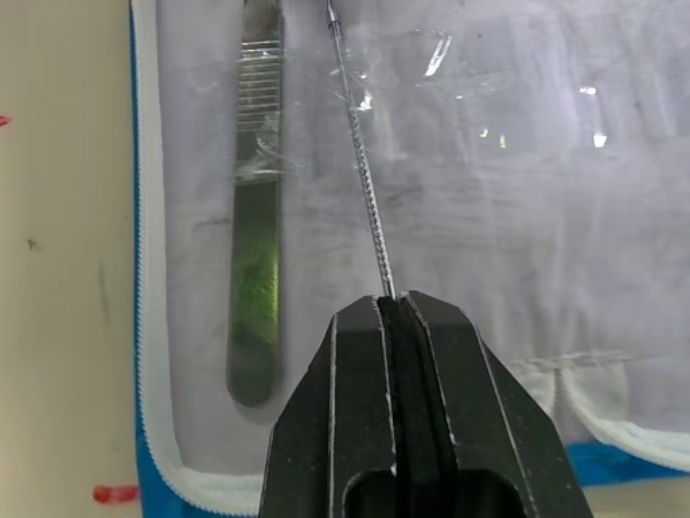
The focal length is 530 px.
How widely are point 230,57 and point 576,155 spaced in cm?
8.4

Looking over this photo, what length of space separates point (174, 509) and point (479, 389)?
0.260 ft

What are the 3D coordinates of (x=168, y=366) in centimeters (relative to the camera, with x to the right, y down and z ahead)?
(-3.9, 2.4, 11.7)

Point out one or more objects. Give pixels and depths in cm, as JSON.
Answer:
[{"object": "thin probe", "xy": [363, 174], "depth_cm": 12.4}]

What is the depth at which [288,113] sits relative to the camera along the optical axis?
0.129 metres

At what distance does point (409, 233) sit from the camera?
0.120m

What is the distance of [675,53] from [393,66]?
6.6 cm

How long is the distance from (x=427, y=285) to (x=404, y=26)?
64 millimetres

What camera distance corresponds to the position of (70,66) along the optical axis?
0.131 metres

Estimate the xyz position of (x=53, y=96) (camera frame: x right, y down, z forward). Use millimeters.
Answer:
(-72, -40, 130)

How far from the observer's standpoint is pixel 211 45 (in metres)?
0.129

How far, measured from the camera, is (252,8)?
5.14 inches

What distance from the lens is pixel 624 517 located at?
10.6 cm

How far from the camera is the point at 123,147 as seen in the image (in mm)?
128

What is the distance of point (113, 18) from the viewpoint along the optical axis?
134 mm
